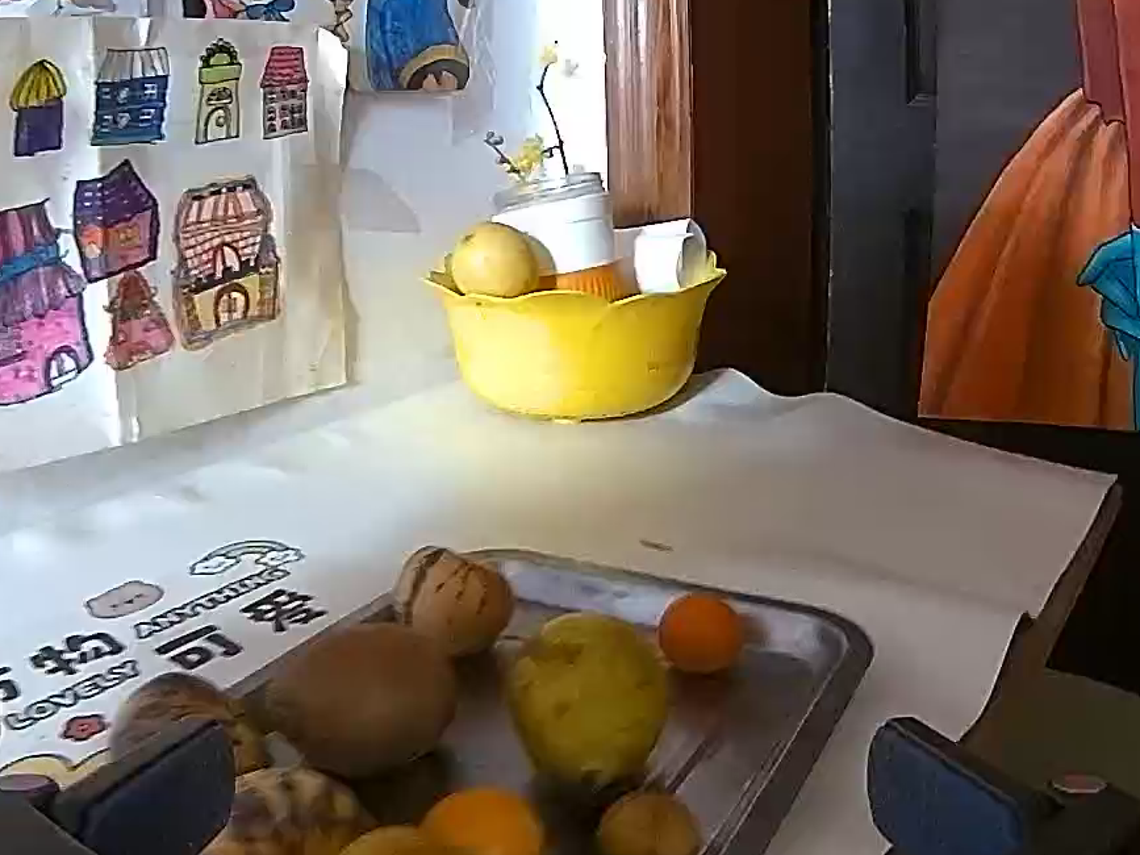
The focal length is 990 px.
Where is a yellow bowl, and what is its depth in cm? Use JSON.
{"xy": [550, 351], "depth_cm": 61.4}
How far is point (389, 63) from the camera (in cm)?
64.5
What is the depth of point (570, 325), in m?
0.60
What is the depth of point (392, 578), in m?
0.46
